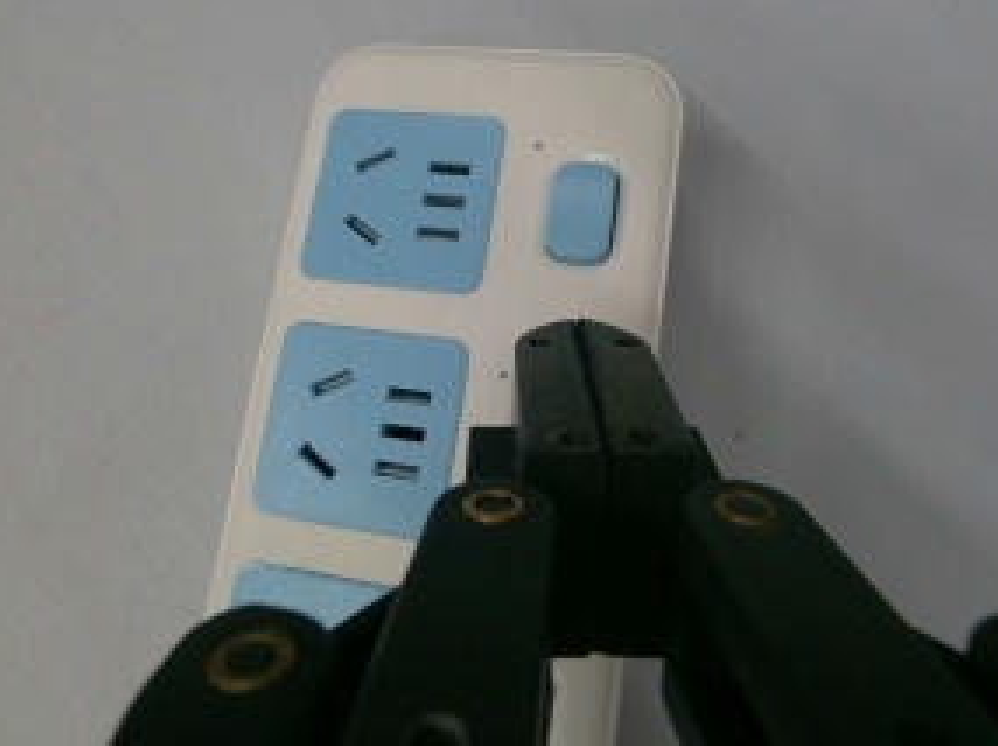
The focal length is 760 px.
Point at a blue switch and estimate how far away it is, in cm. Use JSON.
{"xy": [583, 211], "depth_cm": 13.2}
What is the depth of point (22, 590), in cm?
16.7
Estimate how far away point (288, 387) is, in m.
0.134
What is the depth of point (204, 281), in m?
0.175
